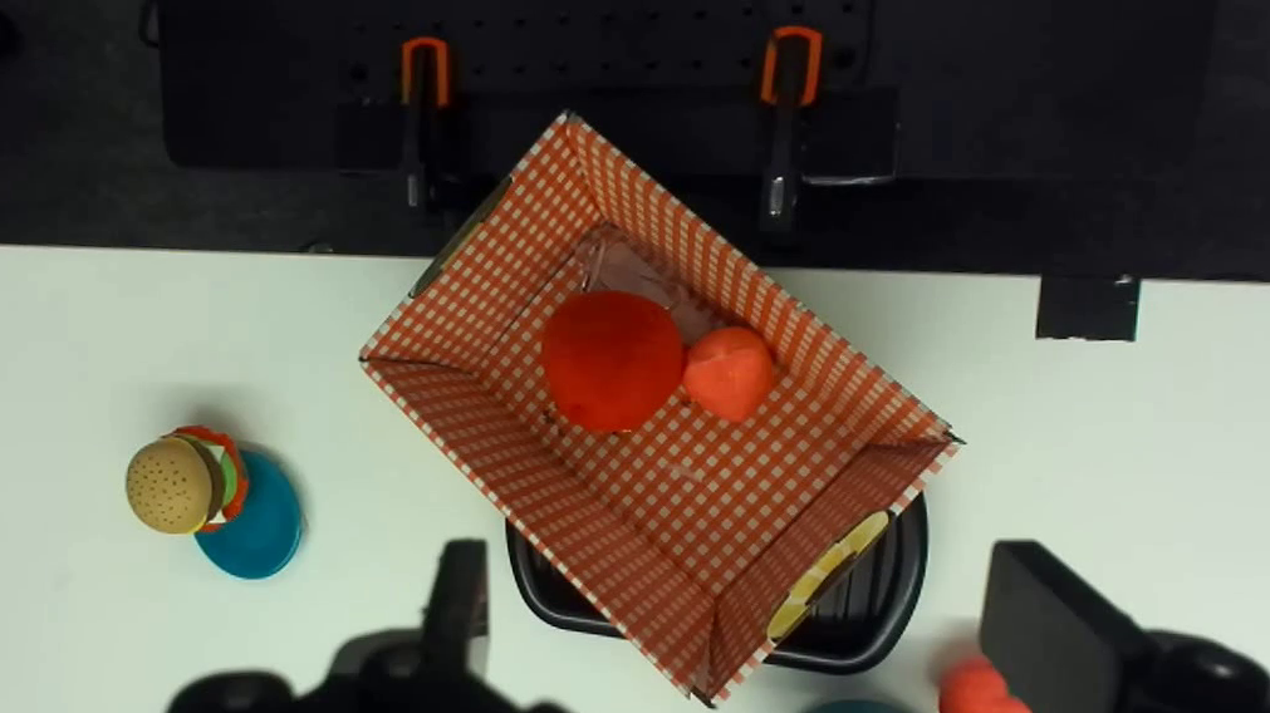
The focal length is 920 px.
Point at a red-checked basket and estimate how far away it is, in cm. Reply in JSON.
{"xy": [681, 512], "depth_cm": 56.1}
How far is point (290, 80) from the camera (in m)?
0.591
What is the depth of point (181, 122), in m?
0.620
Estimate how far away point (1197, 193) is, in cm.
120.6
